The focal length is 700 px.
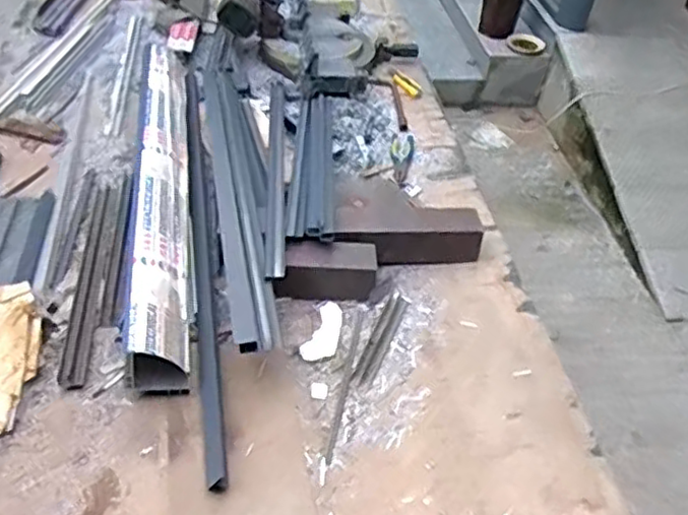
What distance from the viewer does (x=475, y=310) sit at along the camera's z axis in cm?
134.8

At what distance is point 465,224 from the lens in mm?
1428

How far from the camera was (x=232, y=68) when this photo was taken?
6.376ft

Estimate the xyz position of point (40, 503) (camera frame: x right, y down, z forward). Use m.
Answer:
(-0.423, 0.342, 0.971)

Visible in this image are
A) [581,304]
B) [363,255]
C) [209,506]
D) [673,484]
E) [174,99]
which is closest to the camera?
[209,506]

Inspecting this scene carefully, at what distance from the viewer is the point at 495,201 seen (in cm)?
287.2

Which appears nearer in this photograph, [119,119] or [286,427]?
[286,427]

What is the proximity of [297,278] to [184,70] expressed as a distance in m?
0.889

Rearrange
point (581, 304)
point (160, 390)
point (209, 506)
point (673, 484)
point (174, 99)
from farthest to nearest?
point (581, 304) > point (673, 484) > point (174, 99) > point (160, 390) > point (209, 506)

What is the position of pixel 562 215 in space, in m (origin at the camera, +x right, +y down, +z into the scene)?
(0.883, -0.168, 2.816)

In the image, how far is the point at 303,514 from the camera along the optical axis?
98.7cm

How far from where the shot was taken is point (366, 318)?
4.331ft

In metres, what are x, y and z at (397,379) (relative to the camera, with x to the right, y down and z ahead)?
(0.093, 0.212, 1.210)

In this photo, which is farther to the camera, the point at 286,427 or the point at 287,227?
the point at 287,227

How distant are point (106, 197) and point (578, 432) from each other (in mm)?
1044

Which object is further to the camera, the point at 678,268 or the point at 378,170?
the point at 678,268

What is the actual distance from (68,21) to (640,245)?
2.113 meters

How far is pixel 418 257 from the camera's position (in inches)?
56.46

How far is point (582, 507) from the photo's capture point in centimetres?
102.4

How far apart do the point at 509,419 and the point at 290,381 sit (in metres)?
0.372

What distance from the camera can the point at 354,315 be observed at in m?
1.325

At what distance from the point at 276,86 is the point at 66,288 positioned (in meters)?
0.886

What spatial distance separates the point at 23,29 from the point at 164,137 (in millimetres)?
744
